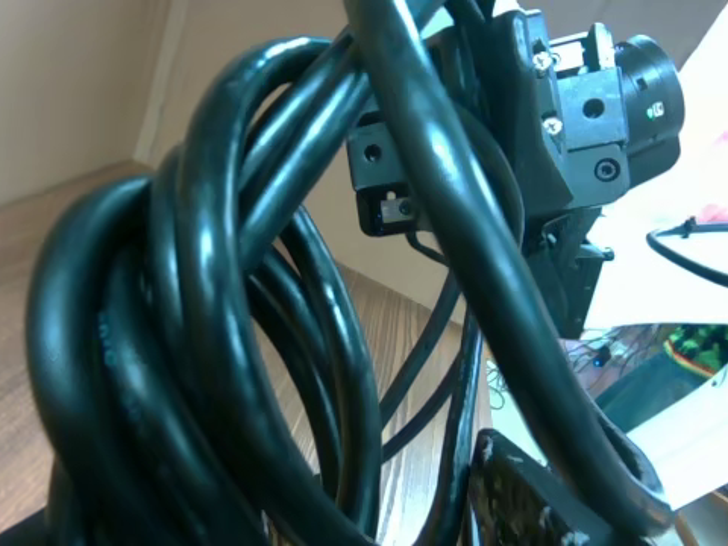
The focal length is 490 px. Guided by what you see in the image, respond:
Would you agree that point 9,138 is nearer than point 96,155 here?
Yes

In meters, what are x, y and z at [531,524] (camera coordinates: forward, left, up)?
(0.068, -0.023, -0.034)

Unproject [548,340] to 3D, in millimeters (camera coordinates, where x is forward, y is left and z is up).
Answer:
(65, -24, -9)

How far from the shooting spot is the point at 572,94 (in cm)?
17.9

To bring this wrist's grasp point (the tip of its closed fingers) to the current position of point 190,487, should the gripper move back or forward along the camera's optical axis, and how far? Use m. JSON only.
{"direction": "back", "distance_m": 0.030}

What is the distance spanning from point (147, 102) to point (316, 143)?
96.3 centimetres

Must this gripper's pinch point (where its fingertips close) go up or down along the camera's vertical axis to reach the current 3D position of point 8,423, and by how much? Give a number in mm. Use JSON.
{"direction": "down", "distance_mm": 106}

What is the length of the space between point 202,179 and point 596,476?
6.9 cm

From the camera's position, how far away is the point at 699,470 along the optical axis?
0.380 m

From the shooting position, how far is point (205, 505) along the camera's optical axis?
0.214 ft

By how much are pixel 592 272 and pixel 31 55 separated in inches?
27.23

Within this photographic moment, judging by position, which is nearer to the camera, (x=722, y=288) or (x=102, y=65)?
(x=722, y=288)

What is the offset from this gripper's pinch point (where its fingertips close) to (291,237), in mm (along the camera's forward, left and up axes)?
(6, 8, 41)

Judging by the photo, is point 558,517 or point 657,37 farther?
point 657,37

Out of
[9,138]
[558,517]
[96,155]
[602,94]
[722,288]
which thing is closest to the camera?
[558,517]

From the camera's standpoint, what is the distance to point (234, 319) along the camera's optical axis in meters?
0.066

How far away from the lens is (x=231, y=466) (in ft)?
0.220

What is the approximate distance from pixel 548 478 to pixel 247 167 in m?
0.064

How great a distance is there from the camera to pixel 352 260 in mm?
968

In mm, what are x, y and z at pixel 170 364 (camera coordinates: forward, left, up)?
(68, 27, -13)

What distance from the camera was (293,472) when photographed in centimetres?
6.8

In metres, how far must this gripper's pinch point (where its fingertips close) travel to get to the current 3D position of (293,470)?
0.028

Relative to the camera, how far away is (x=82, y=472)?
60 mm

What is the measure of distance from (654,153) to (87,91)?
2.551 feet

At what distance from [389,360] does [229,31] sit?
624 millimetres

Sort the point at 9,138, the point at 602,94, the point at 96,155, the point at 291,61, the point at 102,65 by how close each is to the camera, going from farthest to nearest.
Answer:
the point at 96,155
the point at 102,65
the point at 9,138
the point at 602,94
the point at 291,61

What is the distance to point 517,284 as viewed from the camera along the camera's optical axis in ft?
0.211
